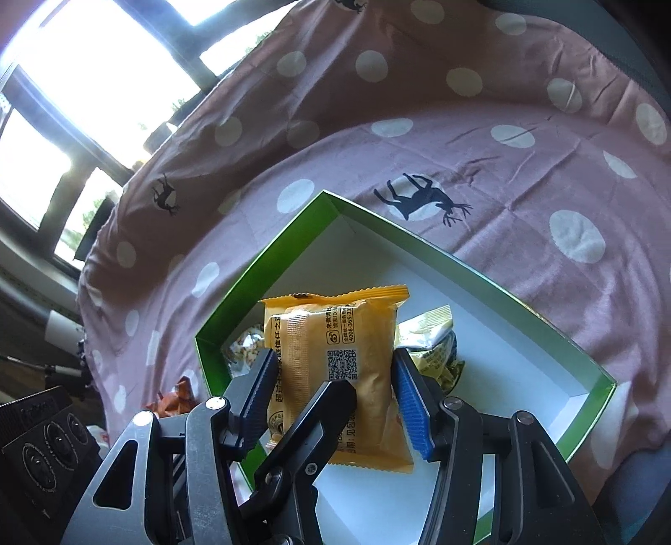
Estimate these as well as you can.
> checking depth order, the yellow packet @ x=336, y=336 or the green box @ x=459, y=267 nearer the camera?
yellow packet
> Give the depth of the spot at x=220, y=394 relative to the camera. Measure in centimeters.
19.7
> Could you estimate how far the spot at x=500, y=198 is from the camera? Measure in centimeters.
22.1
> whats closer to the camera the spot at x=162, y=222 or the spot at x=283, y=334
spot at x=283, y=334
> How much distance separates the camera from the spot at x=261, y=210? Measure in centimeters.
40.3
